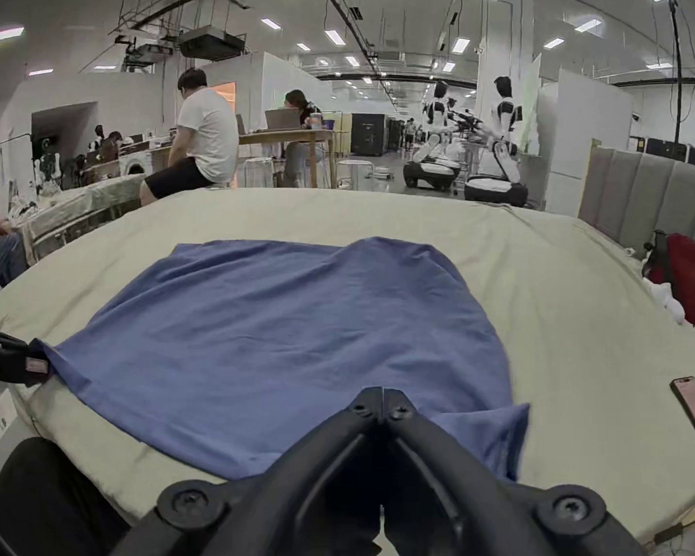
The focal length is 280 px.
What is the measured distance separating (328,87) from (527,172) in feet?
22.057

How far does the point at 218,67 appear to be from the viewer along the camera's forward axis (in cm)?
552.6

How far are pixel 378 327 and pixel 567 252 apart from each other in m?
0.606

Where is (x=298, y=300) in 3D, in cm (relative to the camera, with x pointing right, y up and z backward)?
(-7.2, -3.3, -40.6)

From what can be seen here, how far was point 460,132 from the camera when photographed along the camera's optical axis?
3.041 m

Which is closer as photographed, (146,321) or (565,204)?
(146,321)

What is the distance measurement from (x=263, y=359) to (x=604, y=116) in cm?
362.9

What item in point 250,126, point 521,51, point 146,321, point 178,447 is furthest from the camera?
point 250,126

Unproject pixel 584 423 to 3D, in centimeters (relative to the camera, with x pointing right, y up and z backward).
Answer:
(24.3, -16.0, -18.9)

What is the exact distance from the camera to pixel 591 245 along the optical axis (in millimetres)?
623

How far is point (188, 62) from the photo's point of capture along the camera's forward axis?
5166 mm

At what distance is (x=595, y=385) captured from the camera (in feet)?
0.740

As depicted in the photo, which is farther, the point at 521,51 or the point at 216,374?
the point at 521,51

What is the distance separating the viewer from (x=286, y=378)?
0.281m

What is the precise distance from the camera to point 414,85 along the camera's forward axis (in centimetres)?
633.1

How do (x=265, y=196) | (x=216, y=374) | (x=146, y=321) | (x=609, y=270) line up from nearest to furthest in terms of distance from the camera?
(x=216, y=374), (x=146, y=321), (x=609, y=270), (x=265, y=196)

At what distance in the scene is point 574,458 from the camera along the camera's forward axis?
0.161 metres

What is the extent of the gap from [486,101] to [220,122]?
17.377ft

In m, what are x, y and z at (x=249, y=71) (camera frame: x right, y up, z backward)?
(-2.713, 5.139, -5.502)

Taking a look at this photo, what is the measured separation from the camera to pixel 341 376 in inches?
11.19

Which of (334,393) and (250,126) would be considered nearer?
(334,393)

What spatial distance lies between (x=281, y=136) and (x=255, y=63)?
594.5 centimetres

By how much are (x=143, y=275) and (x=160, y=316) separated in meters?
0.134
